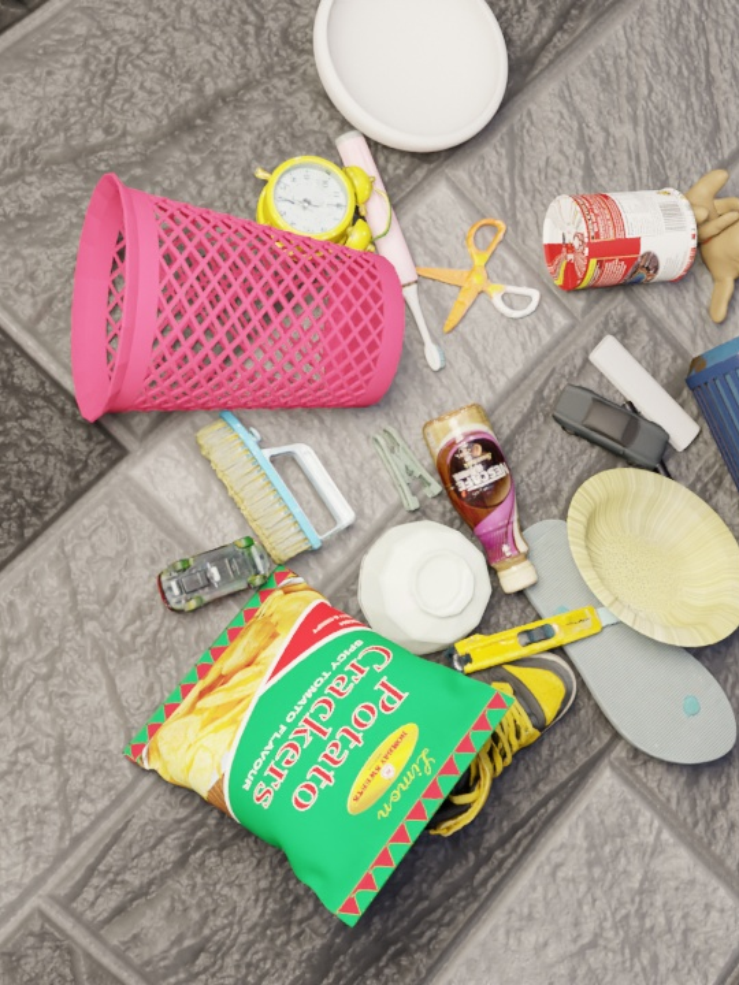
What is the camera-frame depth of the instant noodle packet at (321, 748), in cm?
95.6
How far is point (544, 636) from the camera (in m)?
1.087
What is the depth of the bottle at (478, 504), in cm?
109.9
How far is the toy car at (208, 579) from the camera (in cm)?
101.6
